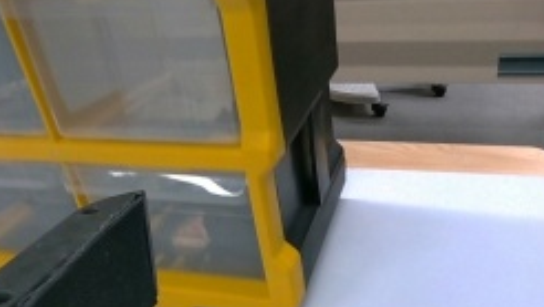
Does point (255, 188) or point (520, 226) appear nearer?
point (255, 188)

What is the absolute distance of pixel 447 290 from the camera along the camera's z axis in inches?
11.69

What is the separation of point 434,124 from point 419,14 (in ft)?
2.123

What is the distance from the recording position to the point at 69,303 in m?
0.072

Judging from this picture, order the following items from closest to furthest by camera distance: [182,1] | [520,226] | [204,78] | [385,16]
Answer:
1. [182,1]
2. [204,78]
3. [520,226]
4. [385,16]

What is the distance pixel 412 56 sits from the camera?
143.3 centimetres

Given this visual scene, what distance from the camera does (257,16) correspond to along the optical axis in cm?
21.3

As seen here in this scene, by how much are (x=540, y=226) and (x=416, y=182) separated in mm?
111

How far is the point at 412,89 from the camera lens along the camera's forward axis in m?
2.254

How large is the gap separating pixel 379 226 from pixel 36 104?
9.64 inches

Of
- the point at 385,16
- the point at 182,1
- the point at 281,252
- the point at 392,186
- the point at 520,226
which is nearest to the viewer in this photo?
the point at 182,1

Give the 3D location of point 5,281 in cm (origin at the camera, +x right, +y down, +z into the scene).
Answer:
(-3.6, 1.7, 6.8)

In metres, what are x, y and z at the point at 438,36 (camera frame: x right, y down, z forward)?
(0.491, -0.345, 1.378)

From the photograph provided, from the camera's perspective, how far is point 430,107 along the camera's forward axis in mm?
2061

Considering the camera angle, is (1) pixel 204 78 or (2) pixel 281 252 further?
(2) pixel 281 252

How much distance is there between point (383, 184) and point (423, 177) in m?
0.037

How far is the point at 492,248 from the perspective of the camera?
1.070 ft

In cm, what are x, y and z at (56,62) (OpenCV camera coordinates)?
(-11.1, -4.7, 26.7)

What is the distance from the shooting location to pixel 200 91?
248mm

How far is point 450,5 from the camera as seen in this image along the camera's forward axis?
1.326 m

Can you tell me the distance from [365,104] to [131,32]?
1966 mm

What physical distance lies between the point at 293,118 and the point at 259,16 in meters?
0.062

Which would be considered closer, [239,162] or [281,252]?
[239,162]
